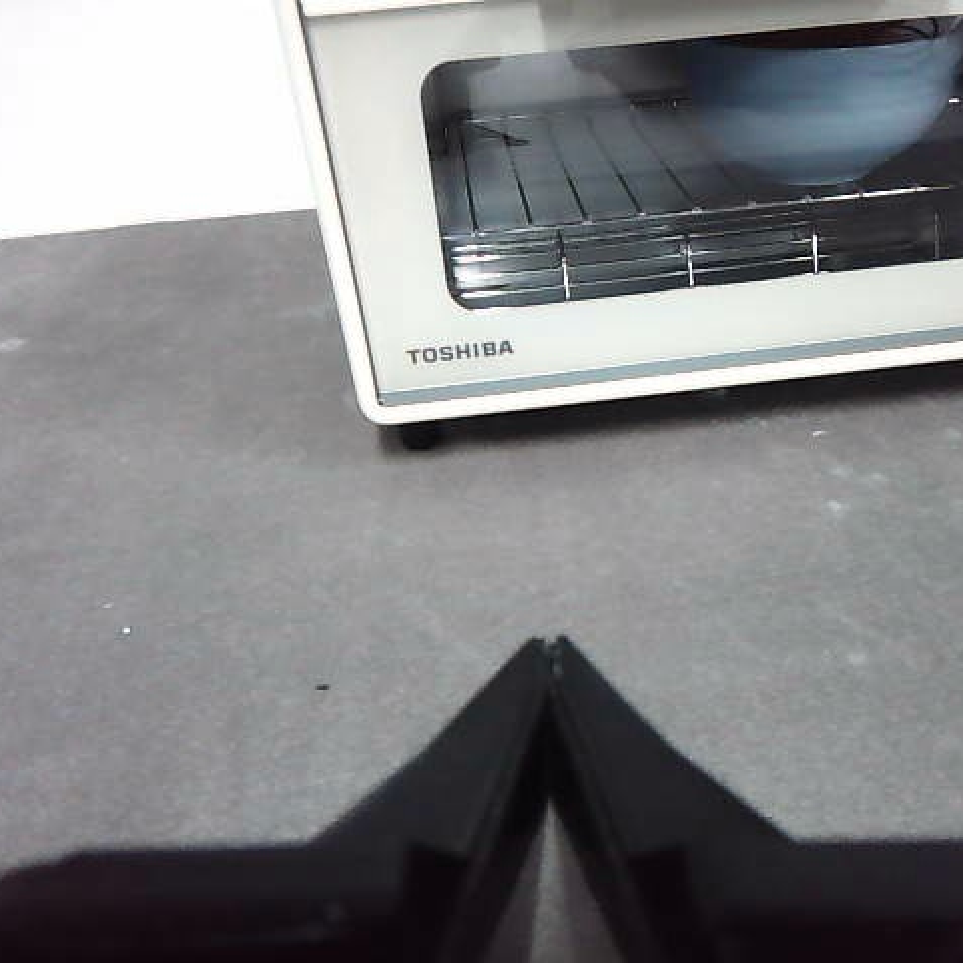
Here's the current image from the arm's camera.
> When adding a border on one side to centre the blue bowl @ (819,115), which side is left without a border, left or right?
Left
> Placing a thin print of this photo face down on a lightbox and looking down through the paper, which side would the blue bowl @ (819,115) appear on: left or right?
Left
